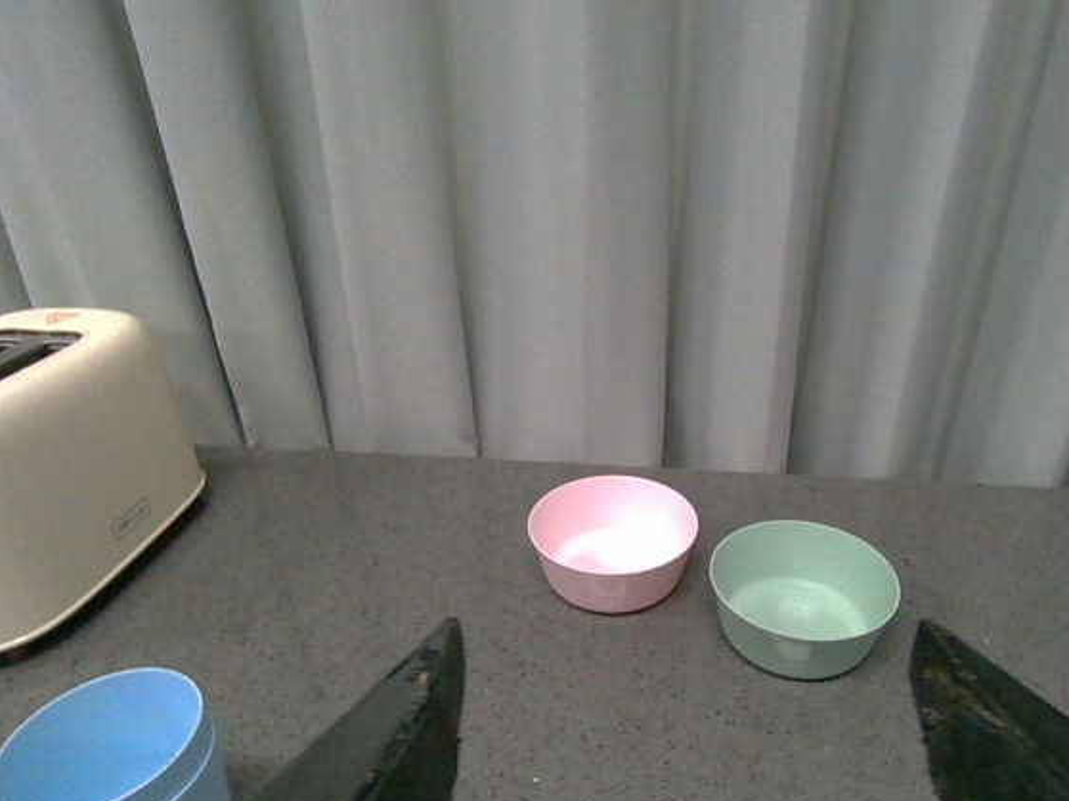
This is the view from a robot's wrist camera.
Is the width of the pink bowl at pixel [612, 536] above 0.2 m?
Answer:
No.
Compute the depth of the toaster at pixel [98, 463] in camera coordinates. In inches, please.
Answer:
Around 20.4 in.
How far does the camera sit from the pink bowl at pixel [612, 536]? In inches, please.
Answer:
Around 23.1 in.
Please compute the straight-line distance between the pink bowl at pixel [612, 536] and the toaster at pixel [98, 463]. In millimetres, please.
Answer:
Around 364 mm.
